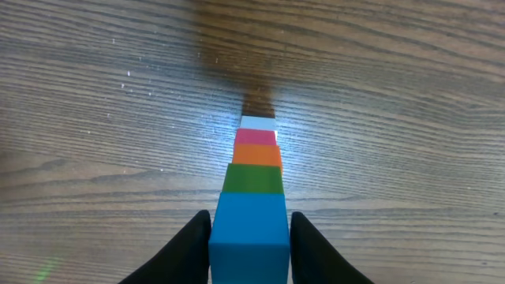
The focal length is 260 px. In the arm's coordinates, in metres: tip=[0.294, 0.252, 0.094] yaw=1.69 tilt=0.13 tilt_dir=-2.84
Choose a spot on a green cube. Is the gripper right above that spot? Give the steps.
Green cube: pixel (252, 179)
Where the gripper would land: (252, 224)
Offset right in the image ≈ 0.000 m
Offset up in the image ≈ 0.014 m
Image right, in the arm's axes = (cos(yaw), sin(yaw)) = (cos(1.69), sin(1.69)) = (-0.119, 0.993)
Image up, in the arm's axes = (-sin(yaw), cos(yaw)) = (-0.993, -0.119)
Move = offset right × image right + offset up × image up = 0.000 × (-0.119, 0.993) + 0.014 × (-0.993, -0.119) = (-0.014, -0.002) m
New position = tip + move = (0.294, 0.252) + (-0.014, -0.002) = (0.280, 0.250) m
Distance to move = √((-0.014)² + (-0.002)²) = 0.014 m
Lined up (within 0.02 m)? 0.014 < 0.02, so yes
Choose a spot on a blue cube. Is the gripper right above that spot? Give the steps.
Blue cube: pixel (250, 237)
Where the gripper would land: (252, 224)
Offset right in the image ≈ -0.001 m
Offset up in the image ≈ 0.011 m (measured parallel to the ground, though from here the point appears below the landing spot)
Image right, in the arm's axes = (cos(yaw), sin(yaw)) = (cos(1.69), sin(1.69)) = (-0.119, 0.993)
Image up, in the arm's axes = (-sin(yaw), cos(yaw)) = (-0.993, -0.119)
Move = offset right × image right + offset up × image up = -0.001 × (-0.119, 0.993) + 0.011 × (-0.993, -0.119) = (-0.011, -0.002) m
New position = tip + move = (0.294, 0.252) + (-0.011, -0.002) = (0.283, 0.250) m
Distance to move = √((-0.011)² + (-0.002)²) = 0.011 m
Lined up (within 0.02 m)? 0.011 < 0.02, so yes
